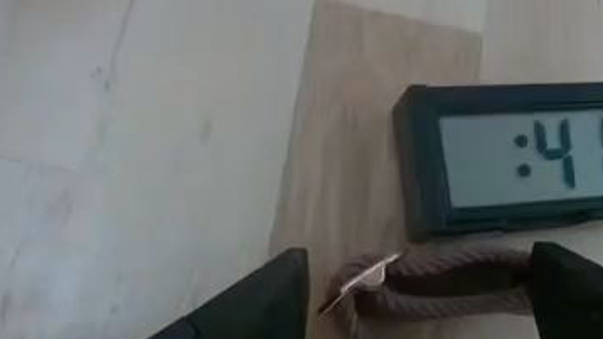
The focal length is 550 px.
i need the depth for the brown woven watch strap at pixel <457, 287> 11.9 cm.
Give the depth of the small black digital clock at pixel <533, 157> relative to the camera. 12.3 cm.
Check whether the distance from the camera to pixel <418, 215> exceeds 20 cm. No.
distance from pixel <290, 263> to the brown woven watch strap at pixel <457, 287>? 4.4 cm.
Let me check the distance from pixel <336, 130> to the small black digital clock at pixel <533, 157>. 4.8 cm.
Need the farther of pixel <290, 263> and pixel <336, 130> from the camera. Pixel <336, 130>.
